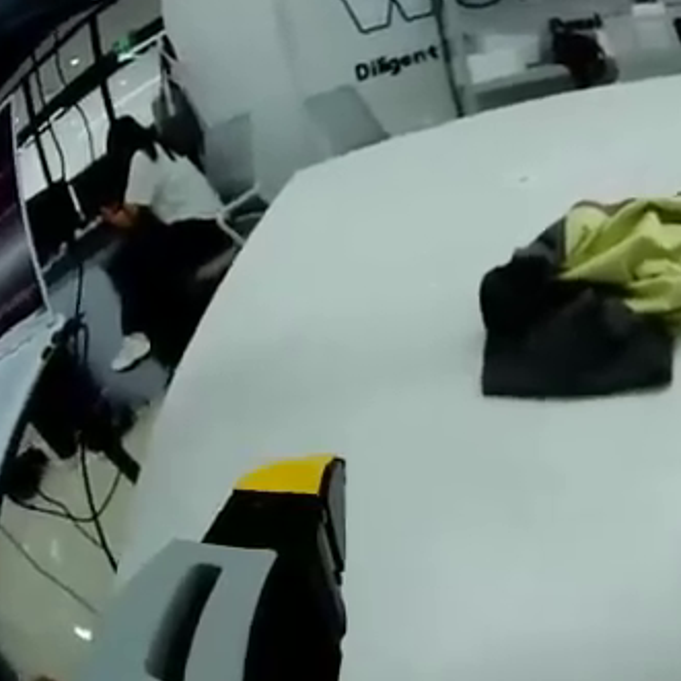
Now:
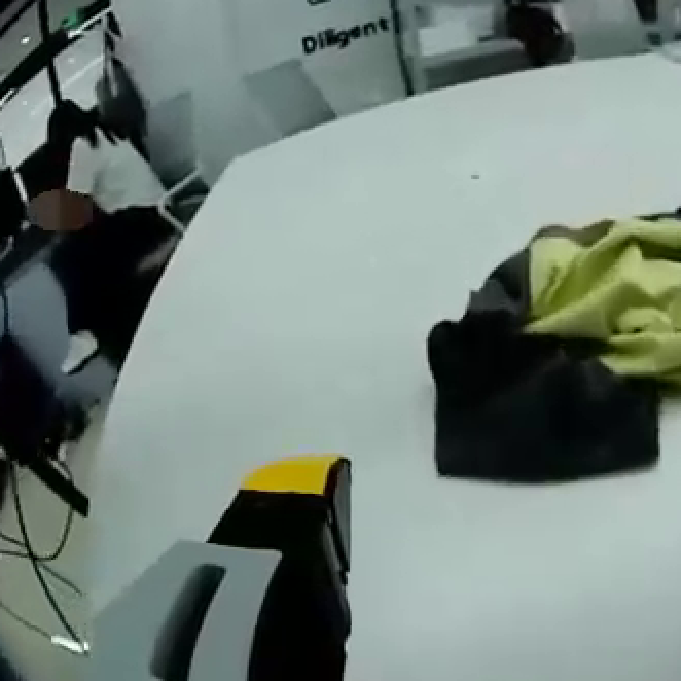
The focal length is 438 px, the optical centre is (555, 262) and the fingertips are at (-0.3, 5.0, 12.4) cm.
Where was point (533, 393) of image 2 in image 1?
[566, 325]
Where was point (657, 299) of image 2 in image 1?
[670, 252]
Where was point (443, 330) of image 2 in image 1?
[493, 276]
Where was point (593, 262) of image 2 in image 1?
[618, 225]
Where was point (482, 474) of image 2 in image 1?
[521, 393]
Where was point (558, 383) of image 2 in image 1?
[587, 318]
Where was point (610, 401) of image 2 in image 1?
[631, 336]
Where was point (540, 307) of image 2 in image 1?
[572, 258]
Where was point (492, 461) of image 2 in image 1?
[530, 383]
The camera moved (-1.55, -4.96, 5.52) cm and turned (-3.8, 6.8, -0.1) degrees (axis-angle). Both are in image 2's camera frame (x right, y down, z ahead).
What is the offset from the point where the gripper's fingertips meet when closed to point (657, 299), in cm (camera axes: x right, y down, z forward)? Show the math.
In image 1: (670, 252)
Lens distortion: small
Without the rotation = (670, 252) rotated by (3.8, -6.8, 0.1) degrees = (616, 224)
Shift in y = 224 - 299 = -75 px
Pixels from centre = 224 - 262 = -38 px
Depth = (focal length · move down - pixels from centre · move ahead) / shift = (438 · (-4.96) - (-38) · 5.52) / (-75) = (-2172.48 - (-209.76)) / (-75) = -1962.72 / (-75) = 26.2 cm
Right of the camera = (x - centre x) · depth / focal length = (657 - 555) · 26.2 / 438 = 6.1 cm
Down from the camera = (y - centre y) · depth / focal length = (299 - 262) · 26.2 / 438 = 2.2 cm
From the fingertips = (right, down, depth) - fingertips = (6.1, 2.2, 26.2) - (-0.3, 5.0, 12.4) = (6.4, -2.8, 13.8) cm
Between the fingers? no
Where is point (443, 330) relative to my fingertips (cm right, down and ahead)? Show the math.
In image 1: (493, 276)
Lens distortion: small
Without the rotation = (493, 276) rotated by (3.8, -6.8, 0.1) degrees = (439, 247)
Shift in y = 247 - 330 = -83 px
Pixels from centre = 247 - 262 = -15 px
Depth = (focal length · move down - pixels from centre · move ahead) / shift = (438 · (-4.96) - (-15) · 5.52) / (-83) = (-2172.48 - (-82.8)) / (-83) = -2089.68 / (-83) = 25.2 cm
Right of the camera ≈ -6.7 cm
Down from the camera ≈ 4.0 cm
From the fingertips = (right, down, depth) - fingertips = (-6.7, 4.0, 25.2) - (-0.3, 5.0, 12.4) = (-6.4, -1.0, 12.8) cm
Between the fingers? no
